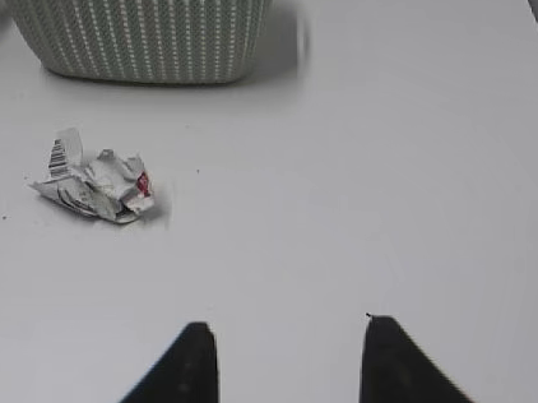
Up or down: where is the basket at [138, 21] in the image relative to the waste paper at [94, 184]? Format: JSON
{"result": "up"}

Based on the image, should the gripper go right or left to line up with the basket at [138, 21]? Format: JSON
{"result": "left"}

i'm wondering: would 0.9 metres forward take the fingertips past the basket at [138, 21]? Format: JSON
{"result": true}

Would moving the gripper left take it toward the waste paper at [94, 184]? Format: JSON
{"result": true}

